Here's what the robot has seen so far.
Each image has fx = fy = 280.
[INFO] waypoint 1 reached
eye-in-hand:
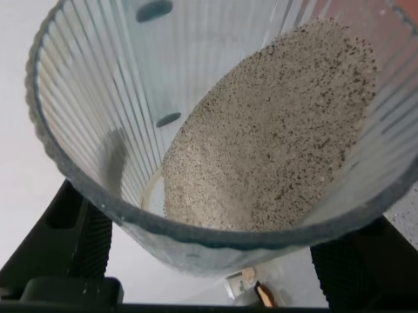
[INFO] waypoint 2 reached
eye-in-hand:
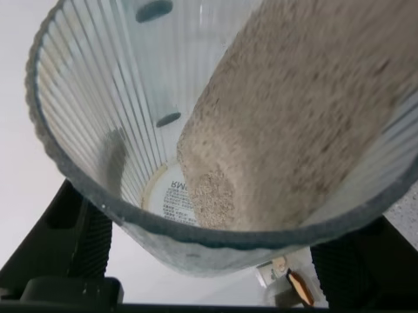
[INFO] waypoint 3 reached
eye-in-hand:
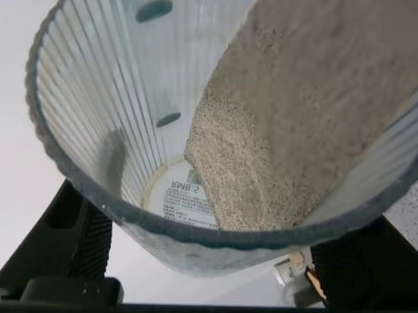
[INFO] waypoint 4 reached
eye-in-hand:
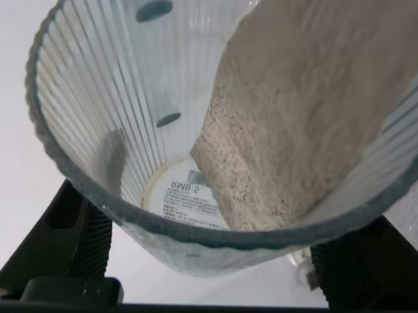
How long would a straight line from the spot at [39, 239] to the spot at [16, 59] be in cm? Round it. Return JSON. {"value_cm": 36}
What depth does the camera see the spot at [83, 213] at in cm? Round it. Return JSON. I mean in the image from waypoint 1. {"value_cm": 8}
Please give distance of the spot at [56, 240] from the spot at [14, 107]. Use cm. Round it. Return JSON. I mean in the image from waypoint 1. {"value_cm": 33}
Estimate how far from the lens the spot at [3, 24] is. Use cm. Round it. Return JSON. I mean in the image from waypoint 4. {"value_cm": 31}
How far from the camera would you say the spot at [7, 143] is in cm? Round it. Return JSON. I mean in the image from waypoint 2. {"value_cm": 37}
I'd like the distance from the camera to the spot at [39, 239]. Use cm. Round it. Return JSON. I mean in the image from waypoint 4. {"value_cm": 7}
